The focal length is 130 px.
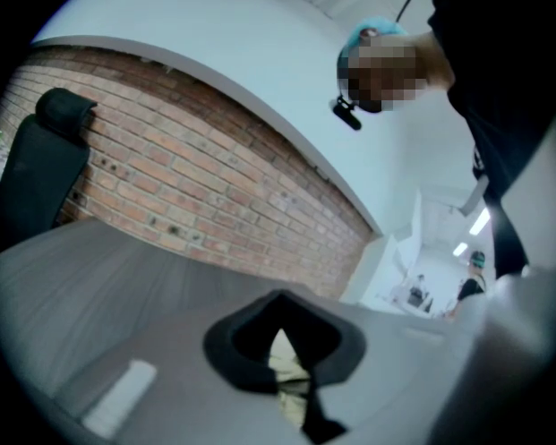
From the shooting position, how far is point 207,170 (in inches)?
18.36

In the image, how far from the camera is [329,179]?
77.4cm

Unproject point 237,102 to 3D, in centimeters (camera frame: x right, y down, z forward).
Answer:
(-16.9, -50.6, 44.5)

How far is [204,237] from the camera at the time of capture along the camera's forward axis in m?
0.510

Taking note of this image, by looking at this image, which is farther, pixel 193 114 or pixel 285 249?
pixel 285 249

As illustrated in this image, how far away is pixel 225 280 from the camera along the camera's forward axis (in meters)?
0.475

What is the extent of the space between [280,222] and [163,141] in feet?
1.997

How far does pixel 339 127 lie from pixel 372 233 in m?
1.093

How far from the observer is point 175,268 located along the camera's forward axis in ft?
1.245

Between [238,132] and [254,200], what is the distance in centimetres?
29.8

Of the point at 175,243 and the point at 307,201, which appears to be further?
the point at 307,201

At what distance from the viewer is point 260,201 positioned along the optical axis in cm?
60.0

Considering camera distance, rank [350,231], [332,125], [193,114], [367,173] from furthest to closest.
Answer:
[350,231]
[367,173]
[332,125]
[193,114]

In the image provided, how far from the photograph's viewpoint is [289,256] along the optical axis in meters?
0.743

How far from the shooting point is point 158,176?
38.4 cm

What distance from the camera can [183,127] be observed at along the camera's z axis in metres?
0.384

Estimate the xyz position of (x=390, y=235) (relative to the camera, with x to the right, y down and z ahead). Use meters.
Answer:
(1.070, 0.116, 1.058)

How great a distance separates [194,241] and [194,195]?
0.183 meters

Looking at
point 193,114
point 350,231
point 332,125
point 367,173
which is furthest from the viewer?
point 350,231

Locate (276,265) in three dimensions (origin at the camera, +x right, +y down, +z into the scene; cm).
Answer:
(-1.0, 23.4, 71.0)

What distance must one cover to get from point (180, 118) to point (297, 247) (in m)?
0.820

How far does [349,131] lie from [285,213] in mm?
583

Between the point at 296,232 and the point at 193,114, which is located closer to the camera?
the point at 193,114
